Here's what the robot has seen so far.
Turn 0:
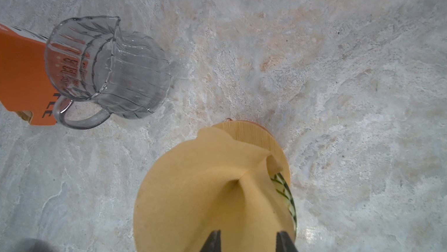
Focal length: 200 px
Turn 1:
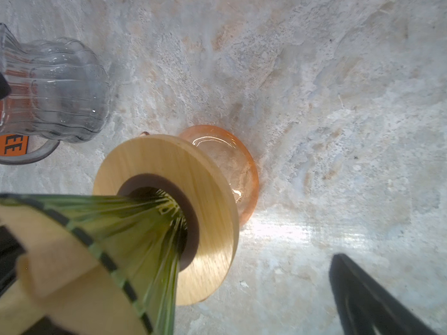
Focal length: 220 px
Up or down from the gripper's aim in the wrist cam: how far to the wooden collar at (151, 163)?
Should be 0.9in up.
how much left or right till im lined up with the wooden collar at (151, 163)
Estimate: 1.7in to the left.
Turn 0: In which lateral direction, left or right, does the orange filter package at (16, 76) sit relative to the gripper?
Going by the photo, left.
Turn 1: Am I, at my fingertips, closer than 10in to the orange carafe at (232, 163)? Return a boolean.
True
